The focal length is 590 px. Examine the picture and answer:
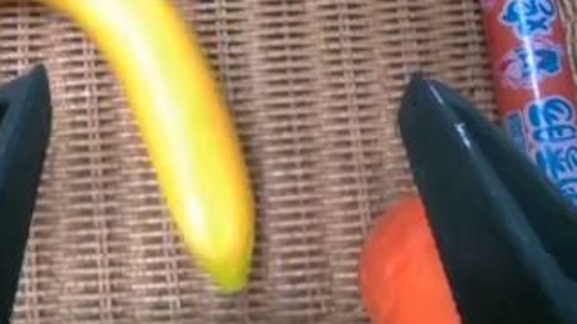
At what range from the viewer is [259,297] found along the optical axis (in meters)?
0.248

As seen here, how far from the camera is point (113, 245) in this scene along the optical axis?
9.18 inches

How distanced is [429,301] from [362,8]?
13.9cm

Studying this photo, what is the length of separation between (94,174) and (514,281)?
180 mm

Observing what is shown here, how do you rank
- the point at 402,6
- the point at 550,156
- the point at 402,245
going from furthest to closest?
the point at 402,6, the point at 550,156, the point at 402,245

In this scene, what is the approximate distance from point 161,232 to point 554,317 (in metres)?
0.178

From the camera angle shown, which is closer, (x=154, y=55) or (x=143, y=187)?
(x=154, y=55)

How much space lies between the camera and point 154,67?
210mm

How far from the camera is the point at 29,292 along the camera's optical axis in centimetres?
22.3

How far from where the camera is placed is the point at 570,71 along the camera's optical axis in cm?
26.7

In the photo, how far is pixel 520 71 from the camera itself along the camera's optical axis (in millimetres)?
263

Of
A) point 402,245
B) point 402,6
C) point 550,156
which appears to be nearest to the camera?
point 402,245

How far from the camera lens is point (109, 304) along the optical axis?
0.232m

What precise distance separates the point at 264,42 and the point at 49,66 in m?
0.095

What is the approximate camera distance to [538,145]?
0.845 ft

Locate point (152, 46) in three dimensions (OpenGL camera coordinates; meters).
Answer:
(-0.050, 0.043, -0.211)

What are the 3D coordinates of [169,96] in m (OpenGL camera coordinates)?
(-0.044, 0.024, -0.209)

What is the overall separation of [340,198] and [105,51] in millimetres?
118

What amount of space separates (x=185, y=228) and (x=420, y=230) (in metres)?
0.079

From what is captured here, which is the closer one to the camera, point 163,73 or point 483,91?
point 163,73

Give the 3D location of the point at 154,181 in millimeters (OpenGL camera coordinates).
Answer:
(-56, -8, -242)

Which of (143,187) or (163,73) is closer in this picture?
(163,73)

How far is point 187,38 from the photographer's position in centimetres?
22.2
